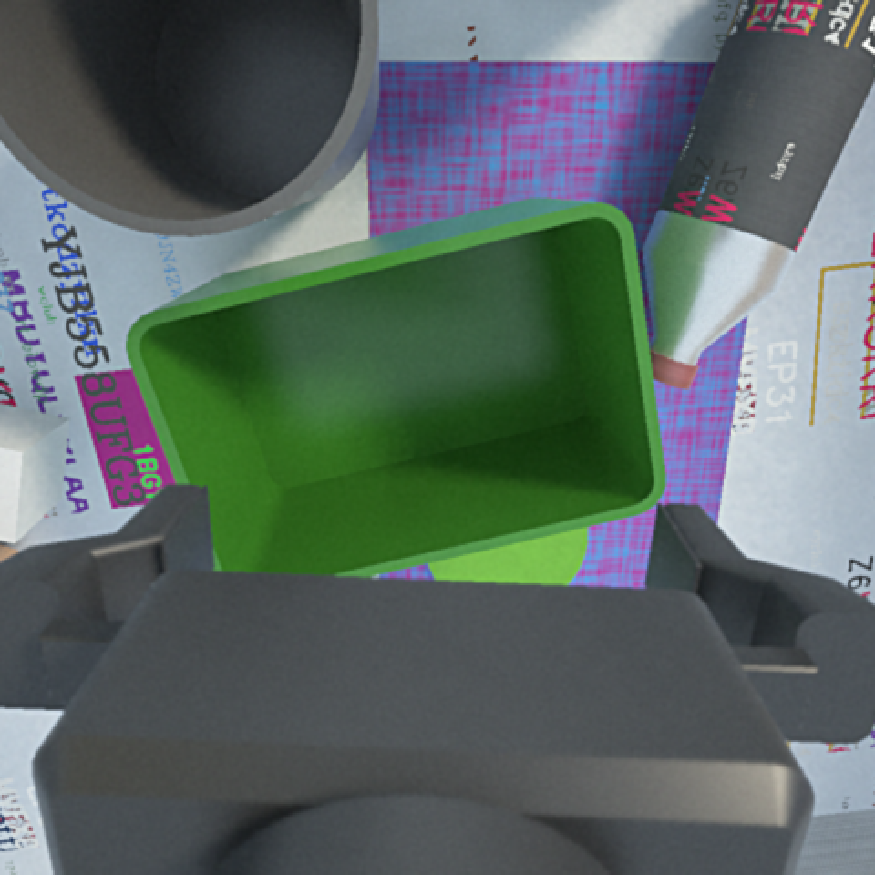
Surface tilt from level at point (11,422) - 90 degrees
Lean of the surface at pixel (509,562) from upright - 90 degrees
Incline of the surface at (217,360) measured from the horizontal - 90 degrees
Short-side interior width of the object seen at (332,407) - 12.4 cm
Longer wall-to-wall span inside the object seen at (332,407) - 19.3 cm
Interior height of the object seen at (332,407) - 11.9 cm
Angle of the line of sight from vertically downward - 20 degrees
